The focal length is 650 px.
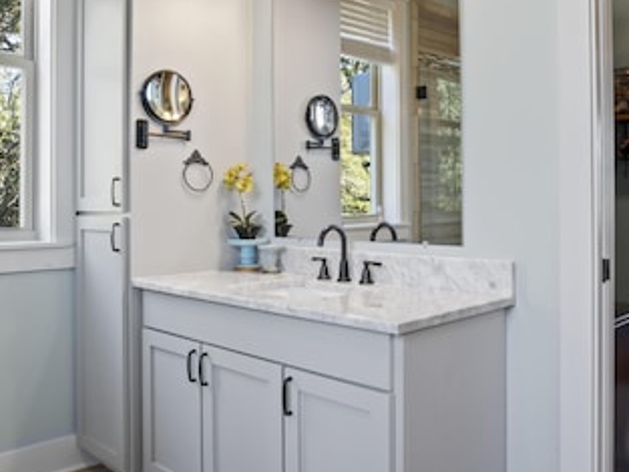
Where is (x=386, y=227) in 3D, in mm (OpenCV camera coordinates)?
(265, -31, 2327)

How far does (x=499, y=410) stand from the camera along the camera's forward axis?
194 cm

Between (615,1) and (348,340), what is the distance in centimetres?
363

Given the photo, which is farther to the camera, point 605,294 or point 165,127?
point 165,127

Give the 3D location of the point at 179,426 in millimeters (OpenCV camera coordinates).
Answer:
(-461, 658, 2321)

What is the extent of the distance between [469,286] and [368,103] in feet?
2.63

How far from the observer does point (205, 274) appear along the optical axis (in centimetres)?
266

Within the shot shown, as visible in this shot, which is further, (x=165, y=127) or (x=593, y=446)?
(x=165, y=127)

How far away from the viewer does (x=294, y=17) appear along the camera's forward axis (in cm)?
265

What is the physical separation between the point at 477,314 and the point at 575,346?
28 centimetres

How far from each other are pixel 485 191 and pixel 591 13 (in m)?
0.60

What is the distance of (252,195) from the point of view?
2.85m

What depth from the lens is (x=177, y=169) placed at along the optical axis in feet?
8.61

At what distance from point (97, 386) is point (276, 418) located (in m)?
1.07

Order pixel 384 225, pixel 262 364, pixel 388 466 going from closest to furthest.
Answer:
pixel 388 466 → pixel 262 364 → pixel 384 225

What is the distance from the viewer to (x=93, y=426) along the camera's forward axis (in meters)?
2.74

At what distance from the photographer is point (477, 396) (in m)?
1.86

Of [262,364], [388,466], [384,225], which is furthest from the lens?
[384,225]

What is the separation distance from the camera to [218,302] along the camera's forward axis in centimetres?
213

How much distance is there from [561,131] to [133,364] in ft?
5.73

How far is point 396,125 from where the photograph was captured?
7.53 feet

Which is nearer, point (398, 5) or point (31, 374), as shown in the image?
point (398, 5)

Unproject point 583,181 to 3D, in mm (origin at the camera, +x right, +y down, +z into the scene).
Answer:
(751, -152, 1758)
